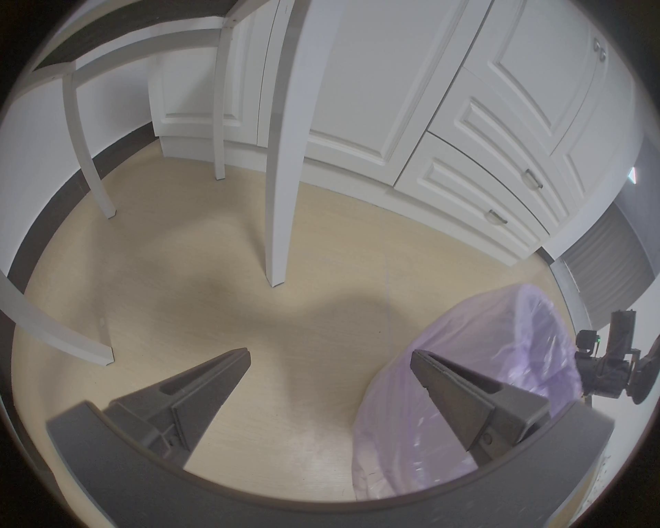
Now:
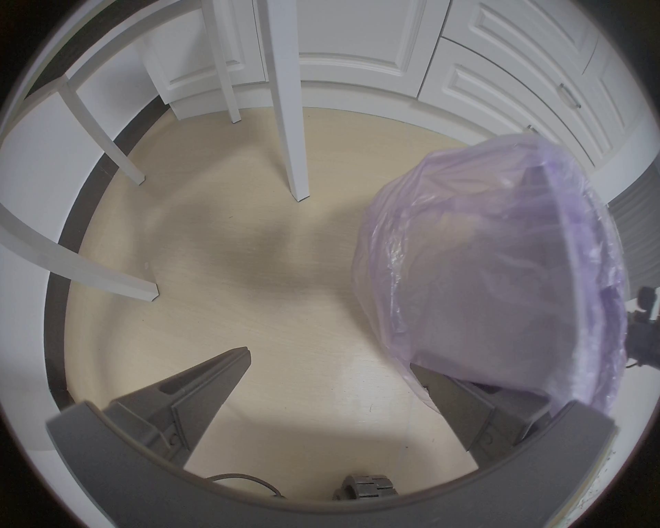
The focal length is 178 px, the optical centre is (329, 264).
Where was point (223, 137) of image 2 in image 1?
[204, 193]
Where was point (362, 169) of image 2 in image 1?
[337, 256]
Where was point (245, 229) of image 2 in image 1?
[214, 309]
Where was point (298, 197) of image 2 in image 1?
[273, 282]
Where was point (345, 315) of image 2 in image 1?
[316, 410]
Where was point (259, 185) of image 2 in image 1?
[233, 260]
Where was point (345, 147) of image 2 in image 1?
[322, 230]
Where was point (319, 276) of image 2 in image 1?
[290, 370]
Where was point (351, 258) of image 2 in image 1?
[323, 352]
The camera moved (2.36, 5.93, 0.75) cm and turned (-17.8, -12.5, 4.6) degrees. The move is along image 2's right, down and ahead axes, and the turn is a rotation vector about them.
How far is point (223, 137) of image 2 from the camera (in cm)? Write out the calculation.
Match in image 1: (204, 193)
Lens distortion: too large to triangulate
Estimated depth ≈ 36.8 cm
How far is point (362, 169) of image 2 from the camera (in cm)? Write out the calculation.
Match in image 1: (337, 256)
Lens distortion: too large to triangulate
Estimated depth ≈ 33.8 cm
